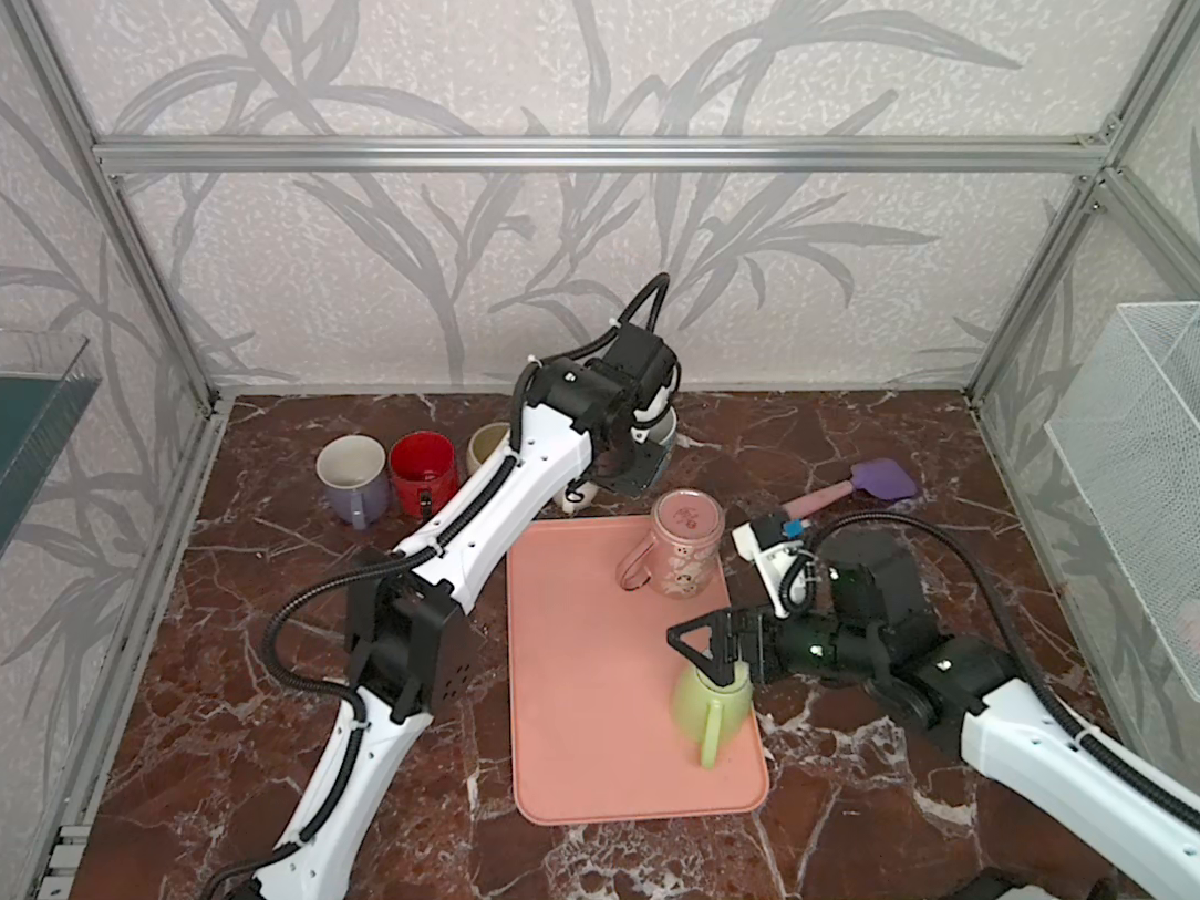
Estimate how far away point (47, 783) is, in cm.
90.8
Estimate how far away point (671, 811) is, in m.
0.857
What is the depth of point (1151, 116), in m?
0.919
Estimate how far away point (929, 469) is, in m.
1.150
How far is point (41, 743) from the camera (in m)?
0.904
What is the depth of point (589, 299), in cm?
116.8
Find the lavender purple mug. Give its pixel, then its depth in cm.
(352, 467), 106.1 cm
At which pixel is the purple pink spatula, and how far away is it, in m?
(885, 478), 1.140 m
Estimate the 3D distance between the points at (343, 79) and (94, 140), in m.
0.303
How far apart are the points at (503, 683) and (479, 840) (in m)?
0.167
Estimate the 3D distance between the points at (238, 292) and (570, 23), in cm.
58.0
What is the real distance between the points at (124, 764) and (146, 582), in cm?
27.3
